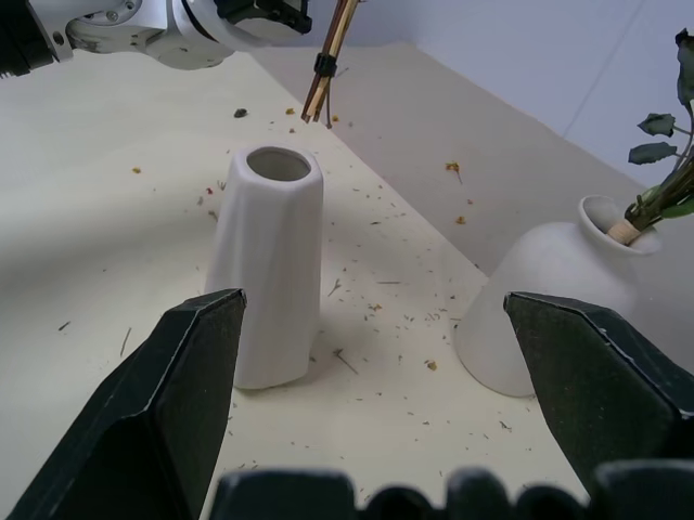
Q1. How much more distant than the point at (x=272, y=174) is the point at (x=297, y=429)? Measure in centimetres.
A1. 4.2 centimeters.

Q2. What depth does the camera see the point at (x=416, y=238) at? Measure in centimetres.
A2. 42.5 centimeters.

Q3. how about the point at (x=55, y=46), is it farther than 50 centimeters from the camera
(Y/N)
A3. N.

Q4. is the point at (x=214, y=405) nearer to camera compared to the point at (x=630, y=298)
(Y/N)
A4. Y.

